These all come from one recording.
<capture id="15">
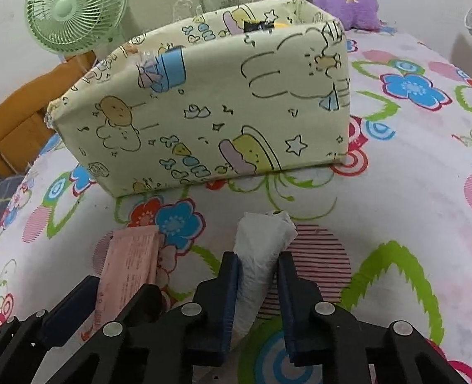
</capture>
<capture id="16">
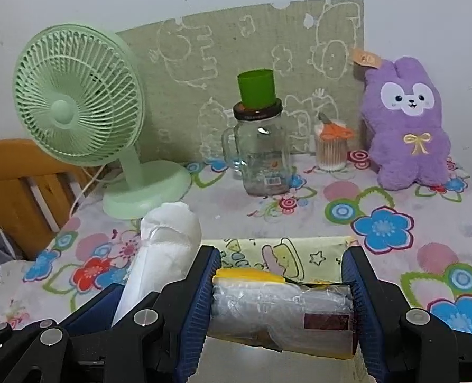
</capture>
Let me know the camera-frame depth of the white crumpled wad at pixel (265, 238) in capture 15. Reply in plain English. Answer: The white crumpled wad at pixel (265, 238) in capture 15 sits 11.5 cm from the camera.
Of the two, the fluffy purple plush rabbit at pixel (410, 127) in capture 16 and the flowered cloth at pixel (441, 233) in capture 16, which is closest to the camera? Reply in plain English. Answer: When the fluffy purple plush rabbit at pixel (410, 127) in capture 16 and the flowered cloth at pixel (441, 233) in capture 16 are compared by distance to the camera, the closer is the flowered cloth.
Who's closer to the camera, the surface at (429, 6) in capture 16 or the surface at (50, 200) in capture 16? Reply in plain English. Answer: Between the surface at (429, 6) in capture 16 and the surface at (50, 200) in capture 16, the lens is nearest to the surface at (429, 6) in capture 16.
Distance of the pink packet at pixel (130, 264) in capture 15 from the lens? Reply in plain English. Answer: Relative to the camera, the pink packet at pixel (130, 264) in capture 15 sits at a depth of 14.4 cm.
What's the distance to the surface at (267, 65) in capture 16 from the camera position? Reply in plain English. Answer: Looking through the camera, the surface at (267, 65) in capture 16 is about 53.6 cm away.
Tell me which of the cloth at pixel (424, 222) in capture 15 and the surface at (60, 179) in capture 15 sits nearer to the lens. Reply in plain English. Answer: Of the cloth at pixel (424, 222) in capture 15 and the surface at (60, 179) in capture 15, the one in front from the camera's view is the cloth at pixel (424, 222) in capture 15.
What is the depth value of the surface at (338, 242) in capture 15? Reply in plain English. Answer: The surface at (338, 242) in capture 15 appears at a camera distance of 13.1 cm.
